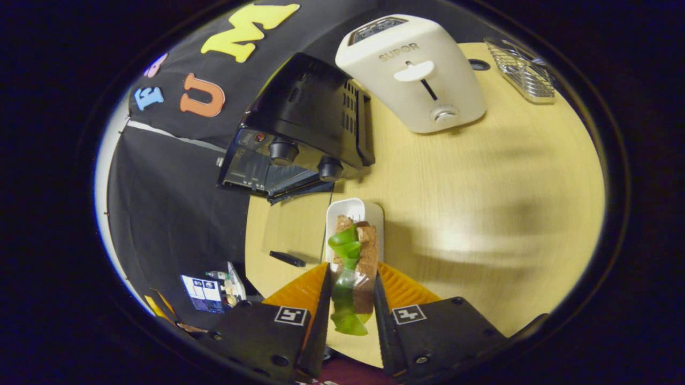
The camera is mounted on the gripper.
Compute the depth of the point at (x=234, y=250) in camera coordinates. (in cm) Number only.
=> 108.0
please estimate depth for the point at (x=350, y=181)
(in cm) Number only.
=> 29.5
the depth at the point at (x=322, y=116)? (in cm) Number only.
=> 20.0
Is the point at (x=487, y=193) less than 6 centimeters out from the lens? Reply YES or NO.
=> NO
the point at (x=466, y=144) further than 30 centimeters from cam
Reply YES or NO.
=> NO
